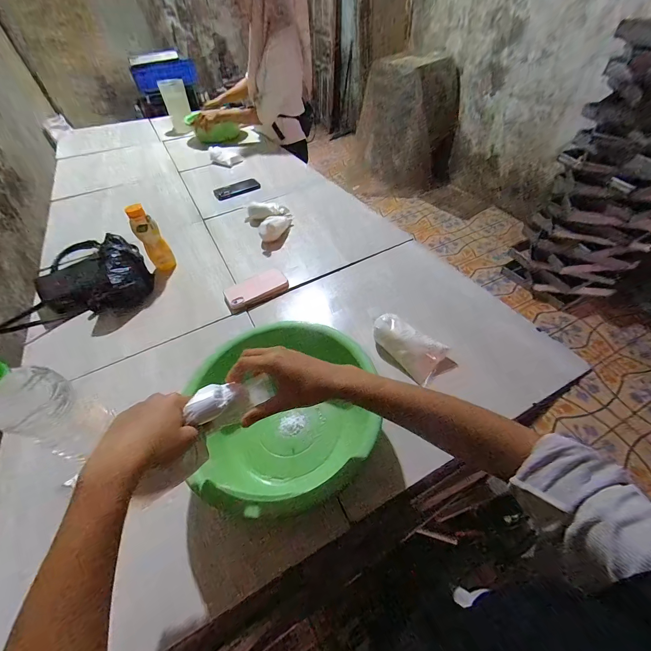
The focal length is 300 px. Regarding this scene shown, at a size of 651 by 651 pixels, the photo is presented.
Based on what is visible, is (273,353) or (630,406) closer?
(273,353)

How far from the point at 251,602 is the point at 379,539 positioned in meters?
0.179

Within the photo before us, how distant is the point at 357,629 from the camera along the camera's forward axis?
369 mm

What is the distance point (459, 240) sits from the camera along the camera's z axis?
2.319m

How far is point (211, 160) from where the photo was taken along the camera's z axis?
1.361 m

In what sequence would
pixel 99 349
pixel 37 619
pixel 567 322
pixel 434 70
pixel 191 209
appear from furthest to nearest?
pixel 434 70
pixel 567 322
pixel 191 209
pixel 99 349
pixel 37 619

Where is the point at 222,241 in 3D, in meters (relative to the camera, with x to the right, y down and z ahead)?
(-0.319, -0.261, 0.926)

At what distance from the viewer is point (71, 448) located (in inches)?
14.83

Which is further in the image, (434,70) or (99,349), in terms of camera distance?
(434,70)

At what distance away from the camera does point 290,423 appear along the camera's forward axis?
0.510m

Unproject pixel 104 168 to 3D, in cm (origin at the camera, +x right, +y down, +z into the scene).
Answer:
(-105.8, -75.5, 143.9)

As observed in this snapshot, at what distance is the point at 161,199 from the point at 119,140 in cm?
92.4

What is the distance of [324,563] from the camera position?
0.411 m

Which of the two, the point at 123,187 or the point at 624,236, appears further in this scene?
the point at 624,236

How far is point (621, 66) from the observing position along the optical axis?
1243 mm

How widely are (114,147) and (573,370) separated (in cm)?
218.1

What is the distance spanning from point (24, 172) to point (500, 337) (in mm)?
2787

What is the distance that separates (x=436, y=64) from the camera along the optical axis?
2139mm

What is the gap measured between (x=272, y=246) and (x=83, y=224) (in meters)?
0.764

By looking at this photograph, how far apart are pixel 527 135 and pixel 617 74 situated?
99.0 centimetres

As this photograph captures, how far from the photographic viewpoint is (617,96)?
1.280 meters

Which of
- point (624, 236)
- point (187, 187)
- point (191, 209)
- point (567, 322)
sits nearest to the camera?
point (191, 209)

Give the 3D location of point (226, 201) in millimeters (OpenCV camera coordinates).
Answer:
(-361, -454, 1100)
